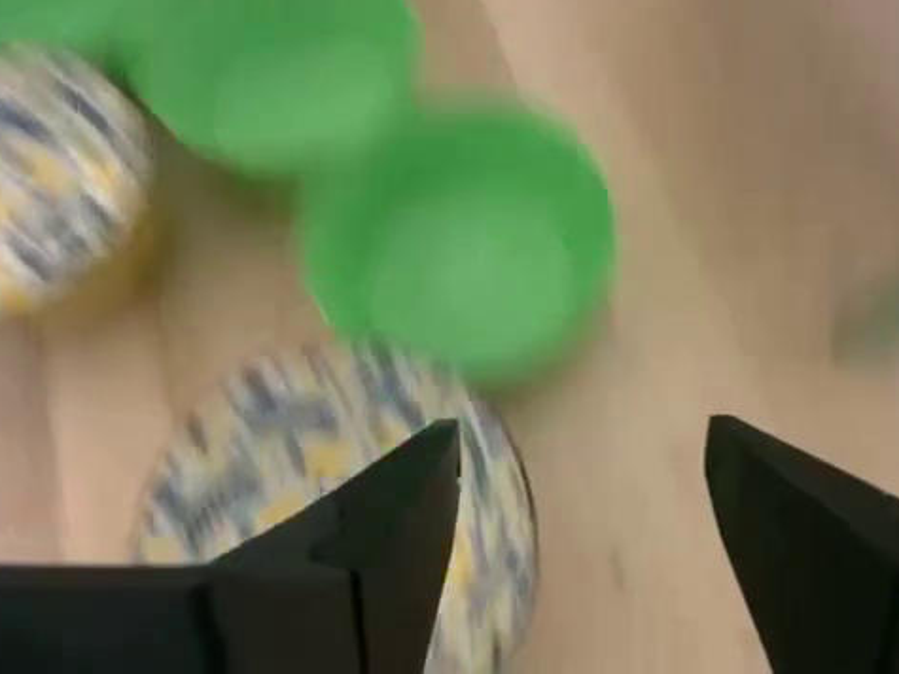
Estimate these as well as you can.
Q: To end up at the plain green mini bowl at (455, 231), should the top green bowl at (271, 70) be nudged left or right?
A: right
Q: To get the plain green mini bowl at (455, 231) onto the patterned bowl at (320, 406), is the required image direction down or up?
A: down
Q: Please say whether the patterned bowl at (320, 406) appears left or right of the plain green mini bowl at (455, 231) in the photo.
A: left
